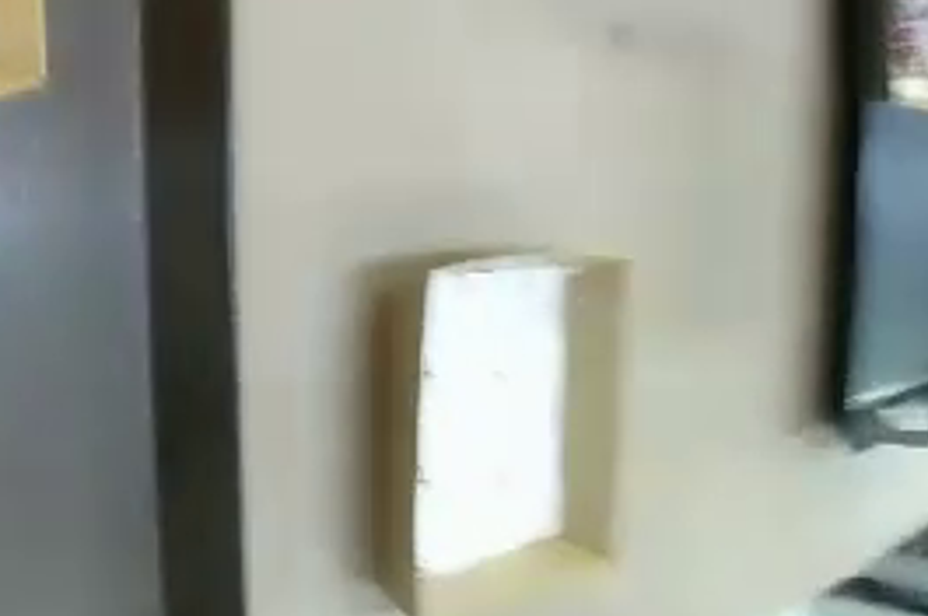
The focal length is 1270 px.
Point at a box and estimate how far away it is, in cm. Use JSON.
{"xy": [499, 348], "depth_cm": 54.4}
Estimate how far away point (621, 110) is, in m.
0.578
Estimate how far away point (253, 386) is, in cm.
44.8
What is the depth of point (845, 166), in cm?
76.1
